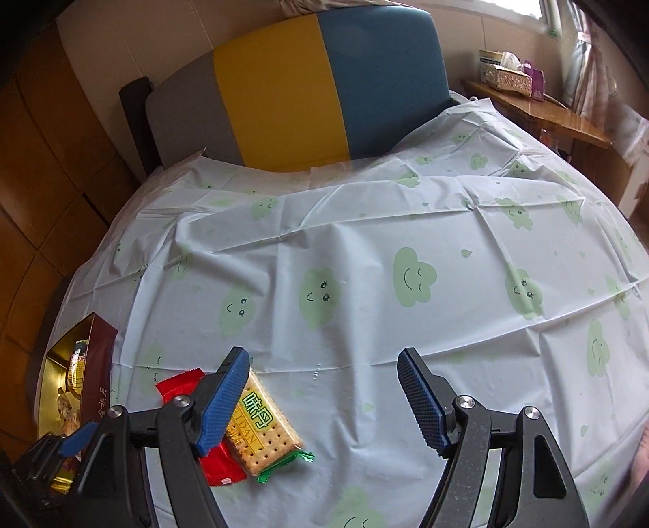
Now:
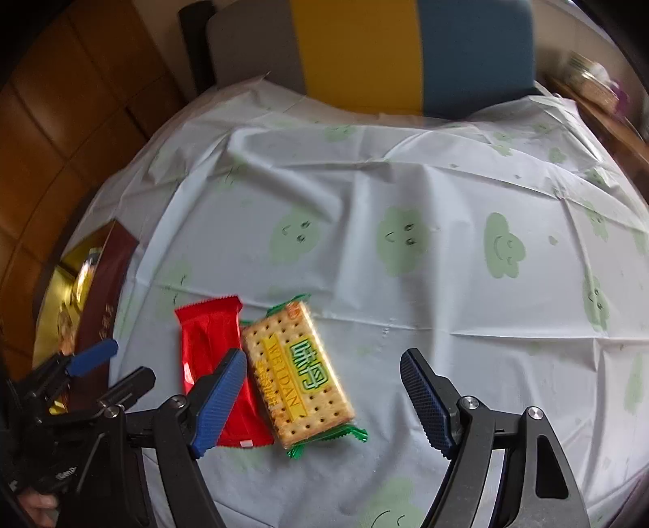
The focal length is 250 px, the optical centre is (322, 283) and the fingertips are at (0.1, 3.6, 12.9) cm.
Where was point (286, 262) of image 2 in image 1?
[232, 335]
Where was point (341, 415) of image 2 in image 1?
[288, 443]
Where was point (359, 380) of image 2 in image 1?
[301, 415]
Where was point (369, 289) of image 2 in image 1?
[297, 343]
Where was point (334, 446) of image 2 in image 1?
[294, 470]
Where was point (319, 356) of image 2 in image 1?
[264, 402]
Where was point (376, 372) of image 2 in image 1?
[313, 406]
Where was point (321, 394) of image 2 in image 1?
[270, 430]
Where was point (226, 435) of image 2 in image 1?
[210, 477]
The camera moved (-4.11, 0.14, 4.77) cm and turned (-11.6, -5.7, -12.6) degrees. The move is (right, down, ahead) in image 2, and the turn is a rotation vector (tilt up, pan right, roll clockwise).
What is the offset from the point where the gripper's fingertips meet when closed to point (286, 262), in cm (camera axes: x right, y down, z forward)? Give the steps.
Same point in image 1: (232, 335)
Lens distortion: too large to triangulate
Depth by eye ≈ 20.5 cm
Right of the camera = (x - centre x) * depth / focal length = (286 - 322) * 20.5 / 250 = -3.0 cm
Down from the camera = (y - centre y) * depth / focal length = (262 - 283) * 20.5 / 250 = -1.7 cm
From the fingertips = (right, down, depth) - fingertips = (-3.0, -1.7, 20.5) - (0.1, 3.6, 12.9) = (-3.1, -5.3, 7.6) cm
Between the fingers? no
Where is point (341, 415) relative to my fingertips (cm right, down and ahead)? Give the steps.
Same point in image 1: (288, 443)
Lens distortion: too large to triangulate
Depth by eye ≈ 13.0 cm
Right of the camera ≈ 1.1 cm
Down from the camera ≈ 7.6 cm
From the fingertips = (right, down, depth) - fingertips = (1.1, 7.6, 13.0) - (0.1, 3.6, 12.9) = (1.0, 4.0, 0.1) cm
Between the fingers? no
